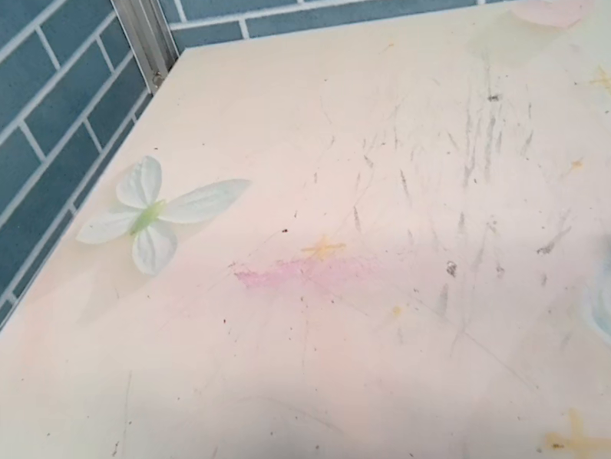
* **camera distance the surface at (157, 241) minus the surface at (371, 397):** 3.7 inches
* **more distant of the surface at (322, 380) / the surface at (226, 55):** the surface at (226, 55)
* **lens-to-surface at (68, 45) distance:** 17.6 inches
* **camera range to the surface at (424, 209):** 11.4 inches
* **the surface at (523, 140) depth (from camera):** 12.2 inches
